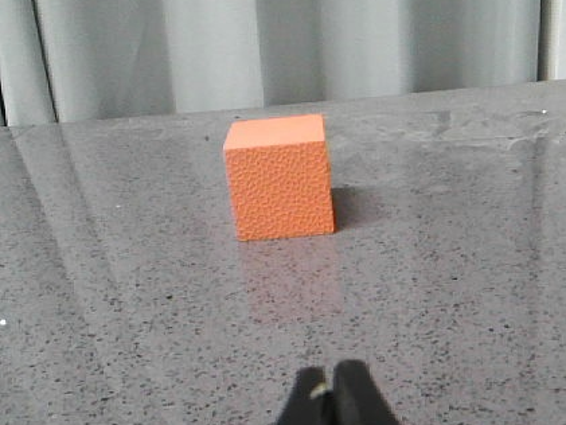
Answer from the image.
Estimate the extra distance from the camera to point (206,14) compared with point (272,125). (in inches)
I'd say 10.9 inches.
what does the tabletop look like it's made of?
speckled stone, maybe granite
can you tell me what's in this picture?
an orange block sits on a shiny speckled gray surface with a pale, ridged backdrop behind it and a blurry dark gripper tip at the bottom edge.
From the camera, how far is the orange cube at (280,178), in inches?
Close to 15.3 inches.
